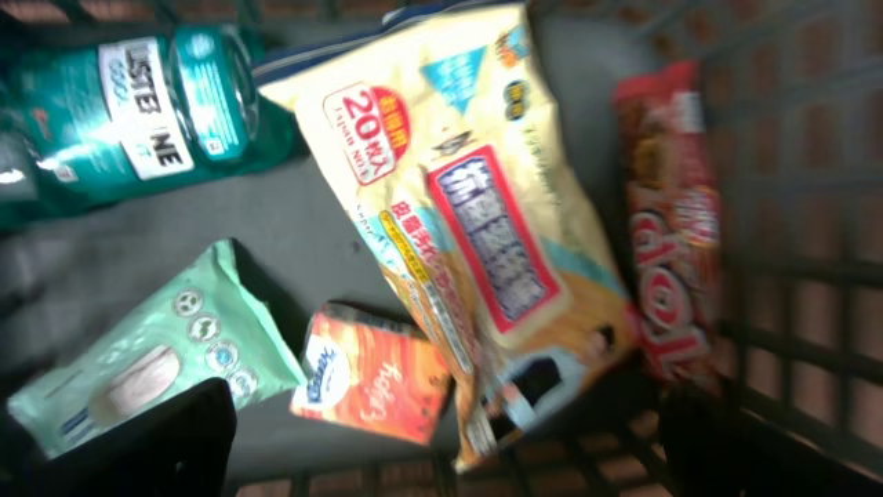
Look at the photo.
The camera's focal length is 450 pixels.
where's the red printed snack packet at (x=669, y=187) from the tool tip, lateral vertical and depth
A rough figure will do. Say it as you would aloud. right: four inches, up: zero inches, forward: six inches
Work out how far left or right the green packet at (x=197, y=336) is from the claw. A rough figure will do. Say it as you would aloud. left: four inches
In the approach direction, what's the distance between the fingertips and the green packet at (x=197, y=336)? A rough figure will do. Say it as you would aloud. four inches
